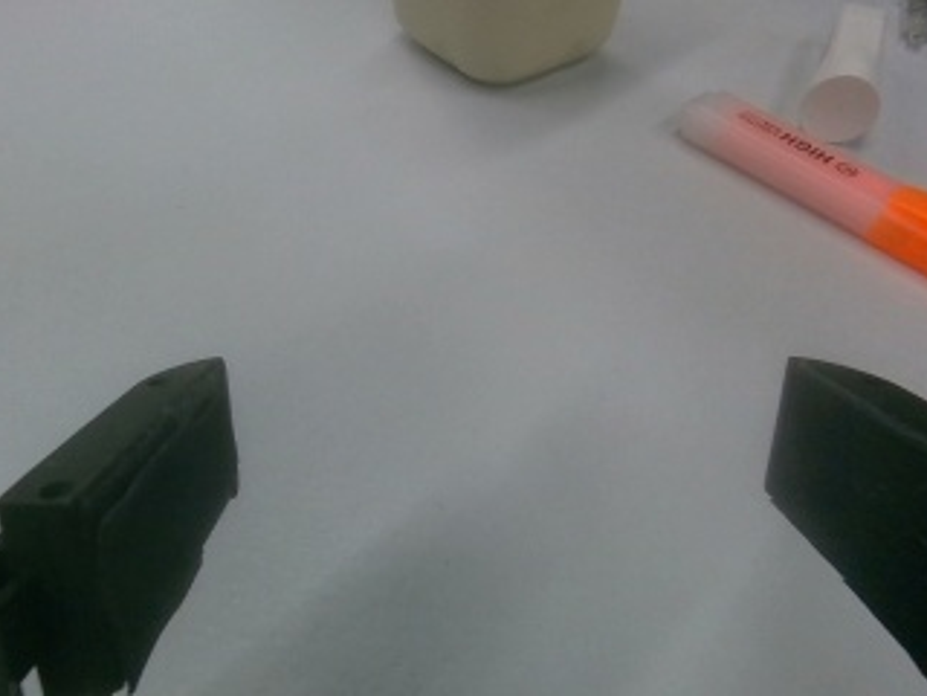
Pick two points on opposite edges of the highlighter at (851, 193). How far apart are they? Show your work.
True size ≈ 2.2 cm
Endpoints: (836, 222), (866, 166)
Size in pixels = √((866 - 836)² + (222 - 166)²) = 64 px
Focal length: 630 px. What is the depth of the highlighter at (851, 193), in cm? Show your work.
Distance = focal length × true size / size in pixels = 630 × 2.2 / 64 = 21.7 cm
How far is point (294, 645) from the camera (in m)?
0.129
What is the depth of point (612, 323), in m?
0.186
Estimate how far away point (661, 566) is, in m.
0.140
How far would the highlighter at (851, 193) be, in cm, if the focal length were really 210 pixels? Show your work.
Distance = focal length × true size / size in pixels = 210 × 2.2 / 64 = 7.2 cm
